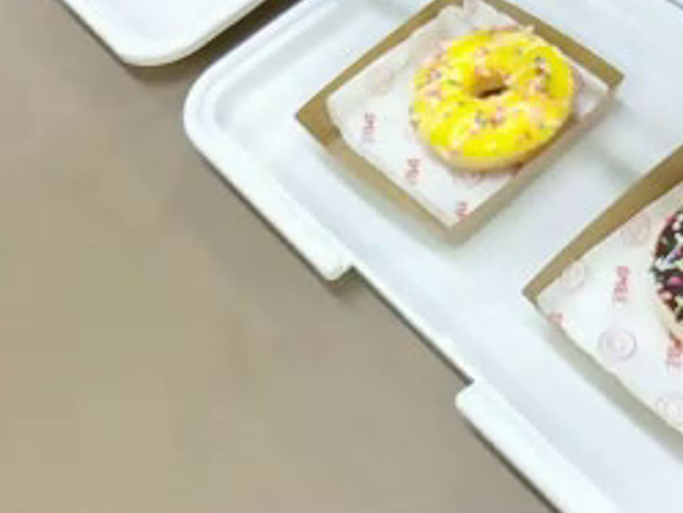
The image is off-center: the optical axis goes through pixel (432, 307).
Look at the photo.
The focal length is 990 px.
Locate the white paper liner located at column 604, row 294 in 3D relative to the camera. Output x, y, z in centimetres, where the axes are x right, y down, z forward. (8.7, -0.9, 50.1)
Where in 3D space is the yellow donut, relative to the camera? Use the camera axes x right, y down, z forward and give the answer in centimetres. (3.4, -11.9, 53.9)
